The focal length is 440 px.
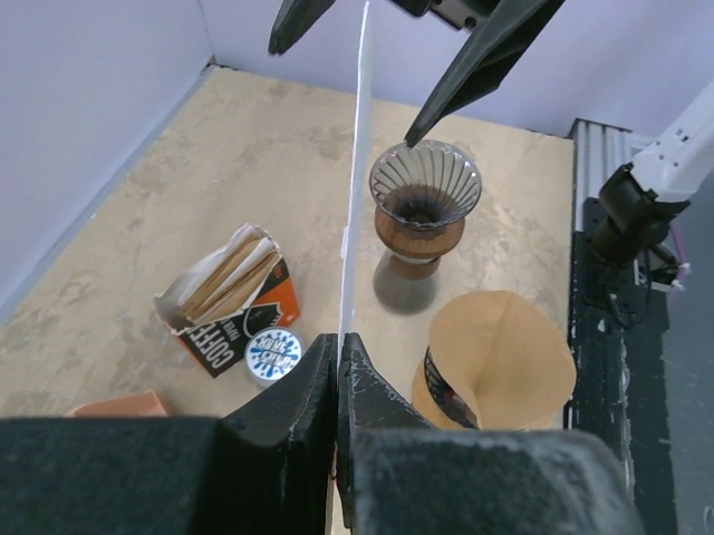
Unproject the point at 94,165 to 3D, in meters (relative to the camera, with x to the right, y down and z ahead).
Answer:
(-0.420, -0.166, 0.672)

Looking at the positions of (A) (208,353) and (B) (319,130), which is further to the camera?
(B) (319,130)

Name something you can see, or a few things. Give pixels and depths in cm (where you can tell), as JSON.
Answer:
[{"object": "dripper", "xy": [425, 193], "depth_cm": 48.7}, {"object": "coffee filter", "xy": [357, 168]}]

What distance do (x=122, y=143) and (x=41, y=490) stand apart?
0.817m

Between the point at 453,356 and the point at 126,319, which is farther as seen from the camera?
the point at 126,319

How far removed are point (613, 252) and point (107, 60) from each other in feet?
2.604

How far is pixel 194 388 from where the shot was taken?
513 millimetres

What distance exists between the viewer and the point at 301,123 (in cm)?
78.1

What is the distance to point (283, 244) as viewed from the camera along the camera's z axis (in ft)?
2.072

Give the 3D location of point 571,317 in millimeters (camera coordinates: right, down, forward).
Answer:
(280, 61, 578)

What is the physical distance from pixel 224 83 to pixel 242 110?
96 mm

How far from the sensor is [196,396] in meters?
0.508

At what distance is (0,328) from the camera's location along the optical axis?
21.55 inches

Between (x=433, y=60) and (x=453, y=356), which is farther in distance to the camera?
(x=433, y=60)

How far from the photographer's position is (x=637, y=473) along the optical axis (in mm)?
469

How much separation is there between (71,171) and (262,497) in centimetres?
74.2

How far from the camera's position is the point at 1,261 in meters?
0.565

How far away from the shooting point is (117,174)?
0.699 m
